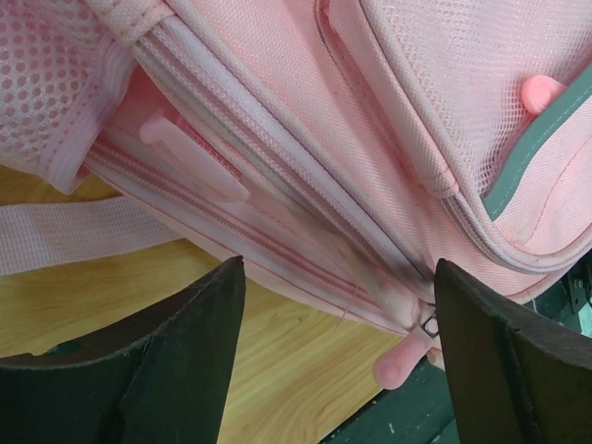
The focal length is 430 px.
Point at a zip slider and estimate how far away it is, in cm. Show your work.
Location: (163, 136)
Endpoints: (147, 121), (238, 201)
Size in the image = sqrt((238 - 147)**2 + (201 - 121)**2) = 121 px
Physical size ~ 3.4 cm
Depth = focal length * physical size / size in the image = 430 * 3.4 / 121 = 12.1 cm
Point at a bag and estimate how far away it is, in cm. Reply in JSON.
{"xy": [360, 128], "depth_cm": 12.0}
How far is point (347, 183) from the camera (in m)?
0.123
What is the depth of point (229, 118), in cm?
10.6
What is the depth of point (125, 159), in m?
0.146
